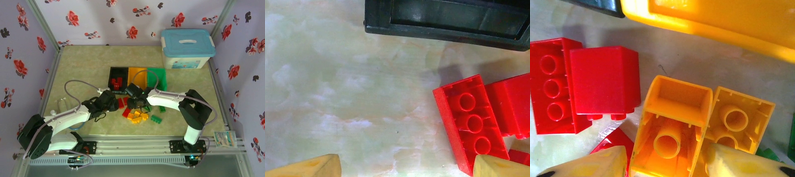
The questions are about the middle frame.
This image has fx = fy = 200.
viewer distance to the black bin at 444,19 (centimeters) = 12
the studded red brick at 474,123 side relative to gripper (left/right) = right
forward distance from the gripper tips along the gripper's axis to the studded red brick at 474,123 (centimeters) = 4
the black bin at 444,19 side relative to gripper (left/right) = right
